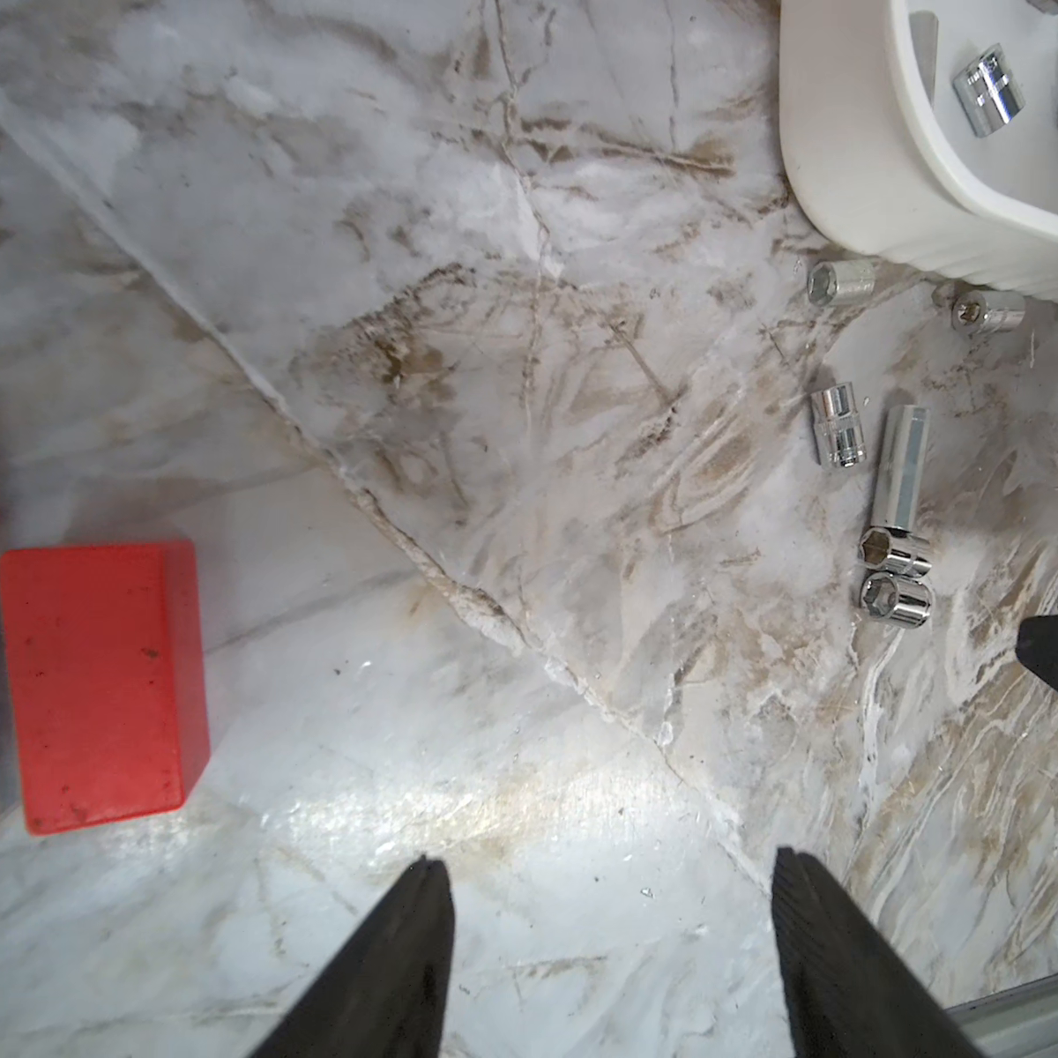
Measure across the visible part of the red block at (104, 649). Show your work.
Physical span ≈ 5.6 cm
Endpoints: (95, 545), (121, 821)
Apparent span = √((121 − 95)² + (821 − 545)²) = 277 px
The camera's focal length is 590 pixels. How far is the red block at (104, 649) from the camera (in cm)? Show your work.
Distance = focal length × physical span ÷ apparent span = 590 × 5.6 ÷ 277 = 11.9 cm
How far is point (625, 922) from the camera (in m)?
0.215
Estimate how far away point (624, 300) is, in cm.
20.0
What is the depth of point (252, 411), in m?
0.160
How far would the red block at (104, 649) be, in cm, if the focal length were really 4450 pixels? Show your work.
Distance = focal length × physical span ÷ apparent span = 4450 × 5.6 ÷ 277 = 90.0 cm
